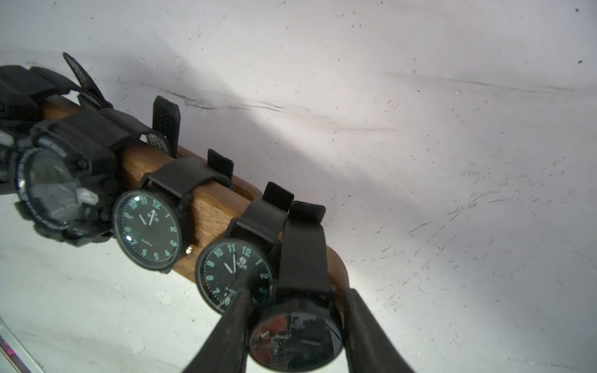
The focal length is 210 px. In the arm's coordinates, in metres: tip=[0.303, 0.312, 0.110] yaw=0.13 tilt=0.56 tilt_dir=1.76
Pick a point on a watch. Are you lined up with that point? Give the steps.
Watch: at (295, 338)
Spot straight below the gripper: (295, 301)
Gap right in the image ≈ 0.000 m
Gap up in the image ≈ -0.007 m
Image right, in the arm's axes = (cos(yaw), sin(yaw)) = (cos(0.13), sin(0.13)) = (0.992, 0.130)
Image up, in the arm's axes = (-sin(yaw), cos(yaw)) = (-0.130, 0.992)
Move = gap right * image right + gap up * image up = 0.000 * (0.992, 0.130) + (-0.007) * (-0.130, 0.992) = (0.001, -0.007) m
Goal = tip + move = (0.303, 0.312) + (0.001, -0.007) = (0.304, 0.305) m
Distance to move = sqrt(0.001^2 + (-0.007)^2) = 0.007 m
Lined up (within 0.02 m)? 0.007 < 0.02, so yes
